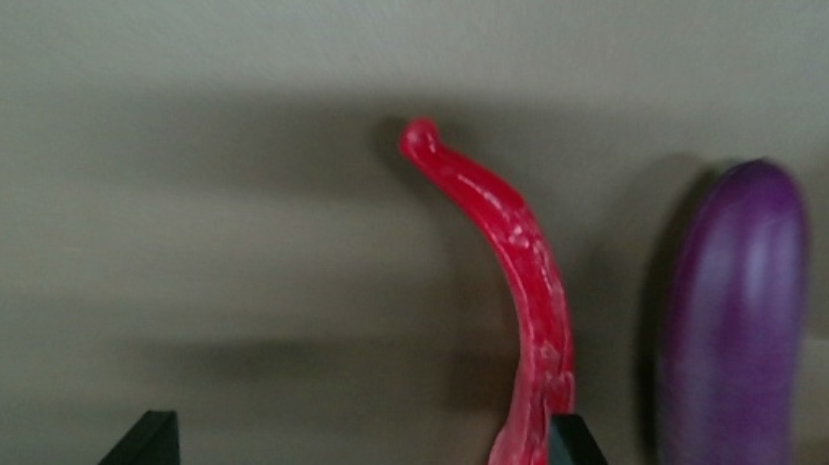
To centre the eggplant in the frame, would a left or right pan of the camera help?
Right
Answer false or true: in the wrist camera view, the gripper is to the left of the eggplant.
True
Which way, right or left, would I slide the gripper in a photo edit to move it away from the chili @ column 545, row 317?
Left
